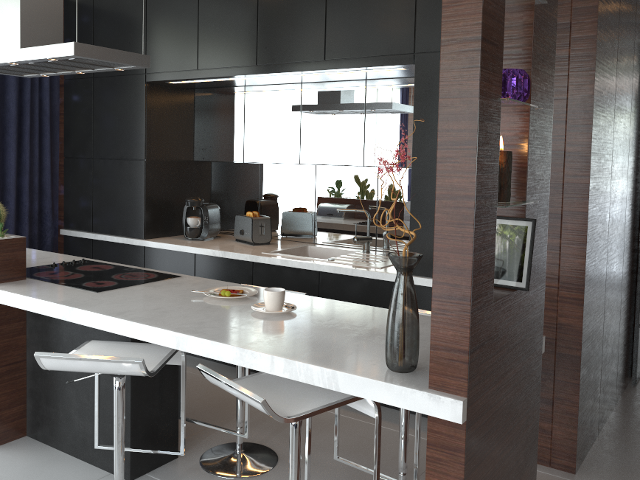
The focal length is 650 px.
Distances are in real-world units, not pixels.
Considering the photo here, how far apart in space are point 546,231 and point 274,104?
2.61 meters

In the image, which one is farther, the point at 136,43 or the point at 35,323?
the point at 136,43

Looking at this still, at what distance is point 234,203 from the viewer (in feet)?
16.4

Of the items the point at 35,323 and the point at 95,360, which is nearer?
the point at 95,360

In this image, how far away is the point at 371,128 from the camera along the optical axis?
4056mm

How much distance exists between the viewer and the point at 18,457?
2978 millimetres

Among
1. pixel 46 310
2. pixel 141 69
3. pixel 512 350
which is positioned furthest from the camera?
pixel 141 69

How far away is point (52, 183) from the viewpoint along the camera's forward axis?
5.07 metres

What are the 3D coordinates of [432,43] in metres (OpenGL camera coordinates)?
(0.58, 1.01, -3.28)

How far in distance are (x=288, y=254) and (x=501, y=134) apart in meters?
2.52

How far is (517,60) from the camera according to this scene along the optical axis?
200cm

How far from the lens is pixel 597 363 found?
323cm

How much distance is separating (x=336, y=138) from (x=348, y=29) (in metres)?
0.84

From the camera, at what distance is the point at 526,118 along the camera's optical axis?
201cm

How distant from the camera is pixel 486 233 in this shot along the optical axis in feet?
5.74

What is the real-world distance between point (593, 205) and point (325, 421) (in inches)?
67.4

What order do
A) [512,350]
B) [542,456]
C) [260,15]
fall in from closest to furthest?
[512,350], [542,456], [260,15]

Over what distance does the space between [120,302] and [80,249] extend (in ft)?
8.38

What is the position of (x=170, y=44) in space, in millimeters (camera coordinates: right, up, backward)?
(-1005, 1314, -4298)

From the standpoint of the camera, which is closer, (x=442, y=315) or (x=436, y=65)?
(x=442, y=315)

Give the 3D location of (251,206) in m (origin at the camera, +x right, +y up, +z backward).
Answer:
(-0.51, 0.25, -4.90)

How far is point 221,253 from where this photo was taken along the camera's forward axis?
417 centimetres

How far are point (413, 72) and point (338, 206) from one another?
1.15 m
